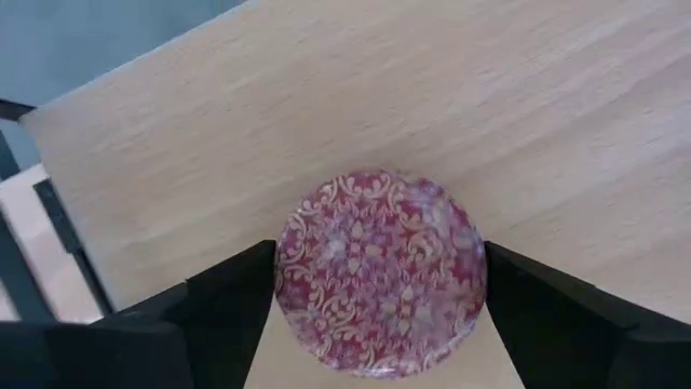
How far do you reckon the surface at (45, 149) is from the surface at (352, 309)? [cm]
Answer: 13.9
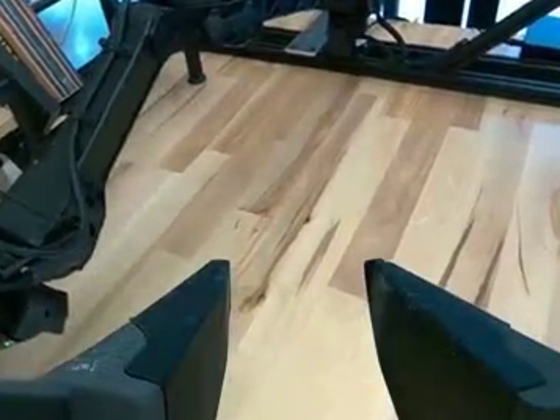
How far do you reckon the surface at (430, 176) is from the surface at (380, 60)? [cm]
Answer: 22.8
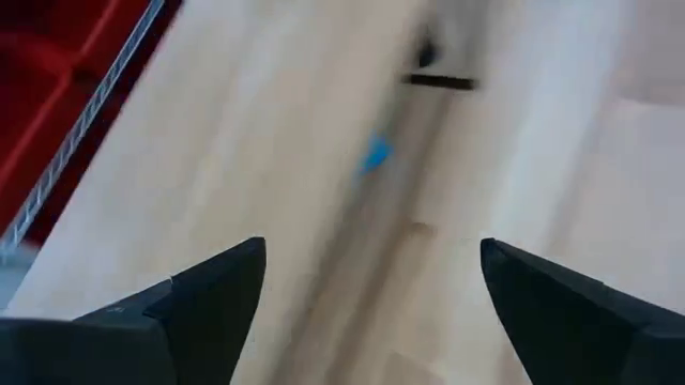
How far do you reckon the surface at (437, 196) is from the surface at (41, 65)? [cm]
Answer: 122.2
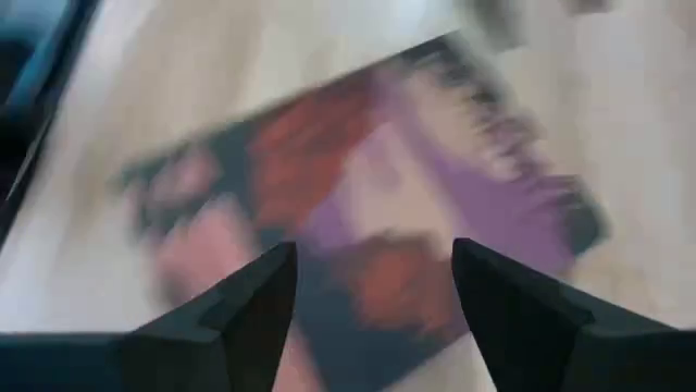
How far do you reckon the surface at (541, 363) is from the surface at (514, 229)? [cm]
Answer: 13.6
